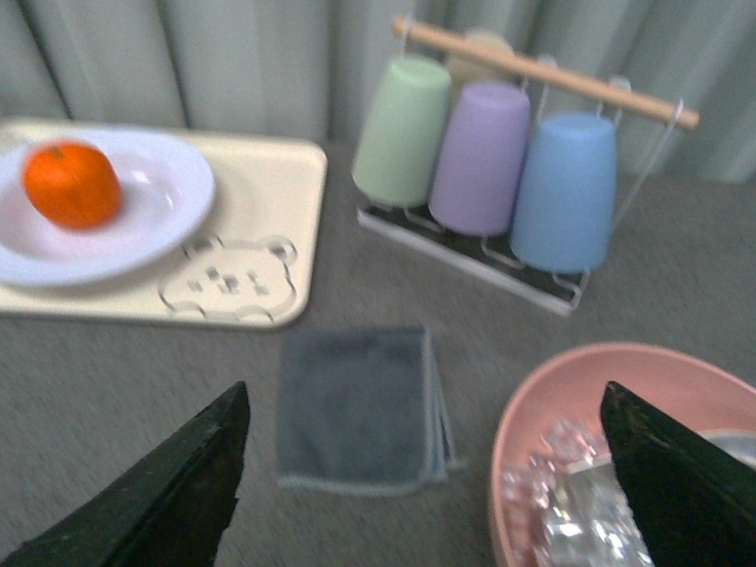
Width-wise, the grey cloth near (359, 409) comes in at 0.124 m.
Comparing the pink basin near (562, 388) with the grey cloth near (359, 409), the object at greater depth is the grey cloth.
